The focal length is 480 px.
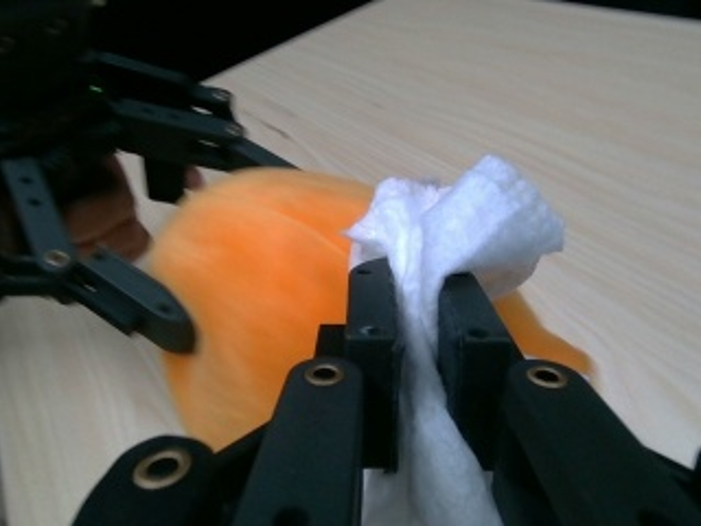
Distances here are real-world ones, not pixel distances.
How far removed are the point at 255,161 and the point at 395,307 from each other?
0.406 ft

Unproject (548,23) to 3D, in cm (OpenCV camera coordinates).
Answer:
(19.8, -23.9, 46.9)

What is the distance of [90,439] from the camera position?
239 millimetres

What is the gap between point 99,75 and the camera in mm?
191

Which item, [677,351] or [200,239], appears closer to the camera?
[200,239]

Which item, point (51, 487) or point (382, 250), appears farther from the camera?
point (51, 487)

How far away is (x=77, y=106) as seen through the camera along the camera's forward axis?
0.581ft

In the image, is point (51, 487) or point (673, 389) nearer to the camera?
point (673, 389)

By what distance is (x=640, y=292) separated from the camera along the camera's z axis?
9.07 inches

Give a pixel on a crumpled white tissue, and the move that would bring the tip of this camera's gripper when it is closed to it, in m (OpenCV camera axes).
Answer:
(465, 235), offset (0.012, -0.012, -0.019)

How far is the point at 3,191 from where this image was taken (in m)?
0.169

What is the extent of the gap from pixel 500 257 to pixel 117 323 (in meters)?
0.113

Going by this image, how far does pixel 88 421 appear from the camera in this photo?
0.246 metres

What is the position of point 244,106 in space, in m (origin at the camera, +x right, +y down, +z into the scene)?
(-0.107, -0.158, 0.480)

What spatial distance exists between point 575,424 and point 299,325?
0.058 m

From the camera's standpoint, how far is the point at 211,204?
119mm

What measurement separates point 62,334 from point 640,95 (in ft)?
1.421

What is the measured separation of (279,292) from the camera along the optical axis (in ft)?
0.328
